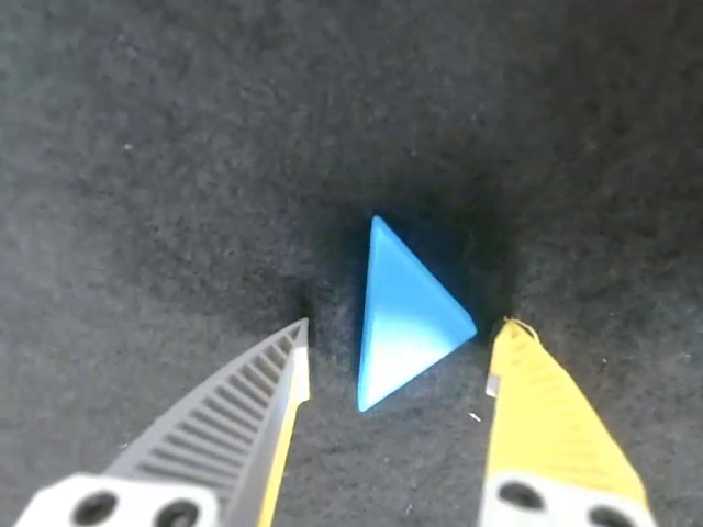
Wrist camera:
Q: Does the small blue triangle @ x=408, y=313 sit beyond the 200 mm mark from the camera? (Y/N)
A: N.
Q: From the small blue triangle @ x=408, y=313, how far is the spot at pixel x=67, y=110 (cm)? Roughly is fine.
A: Close to 8 cm.
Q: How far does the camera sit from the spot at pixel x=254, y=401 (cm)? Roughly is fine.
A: Estimated at 9 cm.
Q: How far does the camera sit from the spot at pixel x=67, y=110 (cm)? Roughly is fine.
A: 9 cm.
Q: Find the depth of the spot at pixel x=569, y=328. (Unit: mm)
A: 112 mm from the camera.
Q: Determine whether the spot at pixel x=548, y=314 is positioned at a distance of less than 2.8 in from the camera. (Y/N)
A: N.
